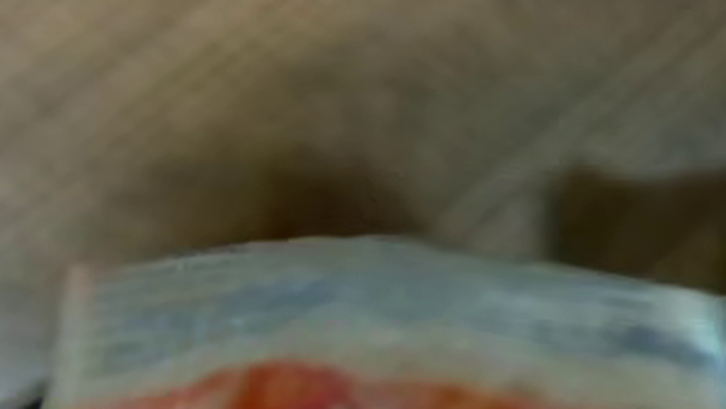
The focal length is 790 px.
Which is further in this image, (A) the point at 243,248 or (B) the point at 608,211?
(B) the point at 608,211

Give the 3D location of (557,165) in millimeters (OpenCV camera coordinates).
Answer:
(33, -7, 130)

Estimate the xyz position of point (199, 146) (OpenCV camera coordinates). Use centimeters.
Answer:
(-2.5, -0.9, 12.1)

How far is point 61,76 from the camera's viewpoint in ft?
0.386

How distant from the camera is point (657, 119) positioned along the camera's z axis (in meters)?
0.133

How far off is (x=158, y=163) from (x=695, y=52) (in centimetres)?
9.3

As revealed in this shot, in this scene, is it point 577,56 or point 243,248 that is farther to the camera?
point 577,56

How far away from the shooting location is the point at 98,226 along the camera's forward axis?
119 mm

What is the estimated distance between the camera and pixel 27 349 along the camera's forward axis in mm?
118

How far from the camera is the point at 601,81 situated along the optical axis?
13.1 centimetres

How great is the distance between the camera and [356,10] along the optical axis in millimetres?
124

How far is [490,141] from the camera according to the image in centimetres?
12.8

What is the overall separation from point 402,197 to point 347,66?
0.074ft

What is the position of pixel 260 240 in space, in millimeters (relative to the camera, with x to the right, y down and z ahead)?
(-16, 5, 123)

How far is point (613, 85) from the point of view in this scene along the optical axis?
13.1 centimetres

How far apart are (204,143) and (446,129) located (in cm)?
3.8

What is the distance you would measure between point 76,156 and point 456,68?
60mm

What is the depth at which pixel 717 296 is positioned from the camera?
0.438 feet

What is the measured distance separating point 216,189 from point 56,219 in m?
0.023

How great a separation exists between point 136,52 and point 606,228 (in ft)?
0.267
